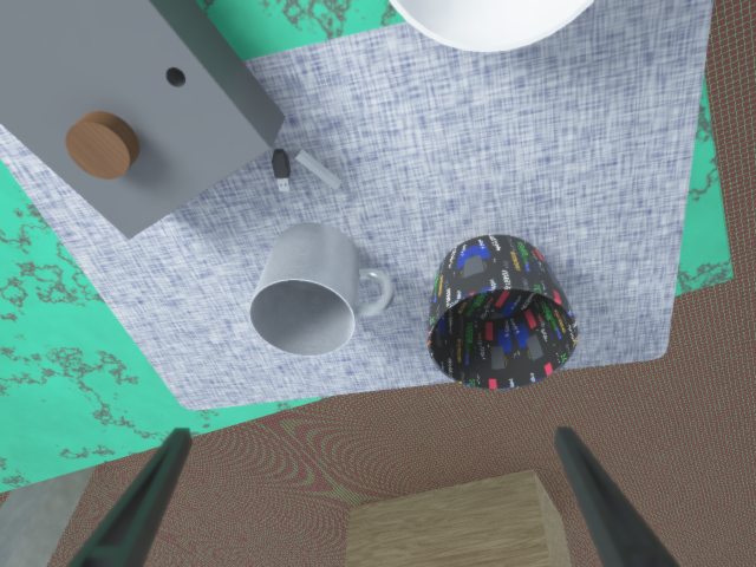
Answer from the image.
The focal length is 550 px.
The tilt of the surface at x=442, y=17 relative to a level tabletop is 63°.
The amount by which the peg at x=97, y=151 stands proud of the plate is 16 mm.
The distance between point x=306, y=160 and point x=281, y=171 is 20 mm.
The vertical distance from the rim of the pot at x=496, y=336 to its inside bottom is 73 mm.
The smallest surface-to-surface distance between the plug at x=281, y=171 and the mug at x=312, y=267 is 34 mm.
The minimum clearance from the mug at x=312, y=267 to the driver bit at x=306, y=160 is 36 mm.
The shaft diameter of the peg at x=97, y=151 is 38 mm.
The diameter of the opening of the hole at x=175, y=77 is 12 mm.
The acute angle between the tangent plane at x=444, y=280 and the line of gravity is 7°.
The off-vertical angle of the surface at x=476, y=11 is 40°.
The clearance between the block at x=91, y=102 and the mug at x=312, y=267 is 72 mm.
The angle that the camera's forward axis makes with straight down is 40°.
